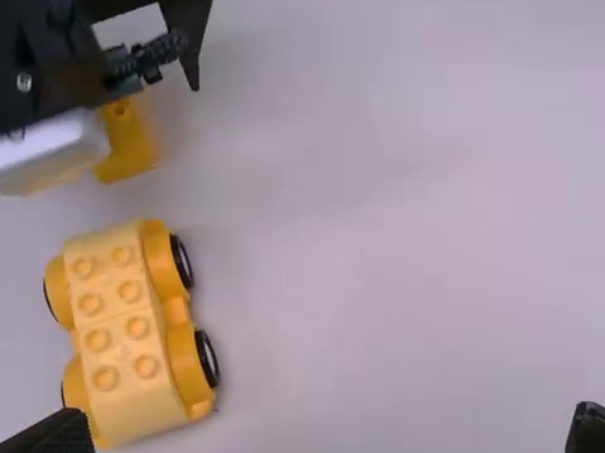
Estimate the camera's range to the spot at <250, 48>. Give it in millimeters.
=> Around 304 millimeters.
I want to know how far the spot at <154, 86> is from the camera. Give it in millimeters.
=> Around 292 millimeters.
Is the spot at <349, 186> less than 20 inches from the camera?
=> Yep.
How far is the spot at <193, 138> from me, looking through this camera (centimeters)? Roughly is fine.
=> Around 28 centimeters.
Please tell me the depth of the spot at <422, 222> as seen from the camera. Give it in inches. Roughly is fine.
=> Around 10 inches.
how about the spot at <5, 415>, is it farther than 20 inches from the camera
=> Nope.
